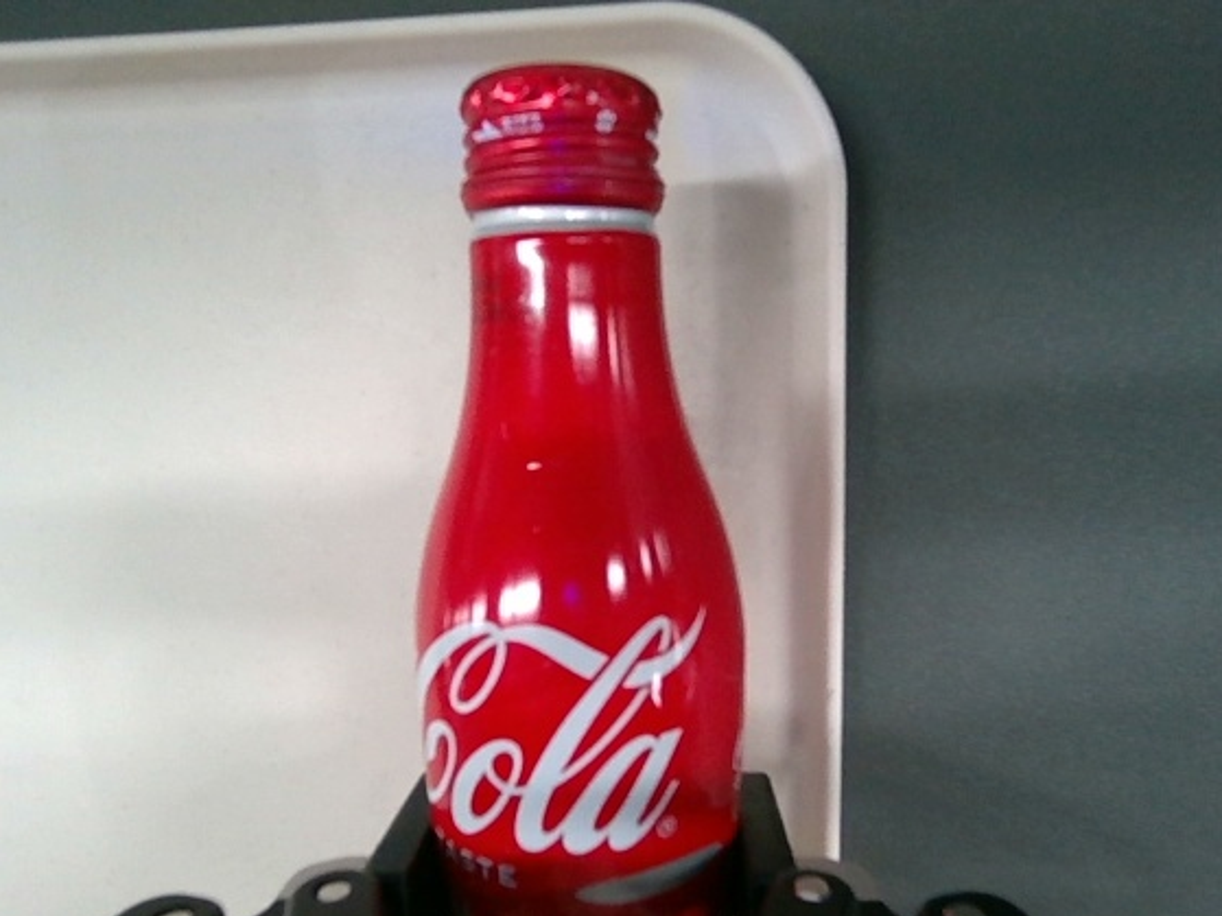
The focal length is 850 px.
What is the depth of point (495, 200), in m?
0.106
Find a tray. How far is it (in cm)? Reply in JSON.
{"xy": [197, 235], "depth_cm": 17.4}
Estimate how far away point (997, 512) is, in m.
0.174
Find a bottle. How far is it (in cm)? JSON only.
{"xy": [580, 624], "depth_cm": 10.5}
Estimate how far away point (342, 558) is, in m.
0.183
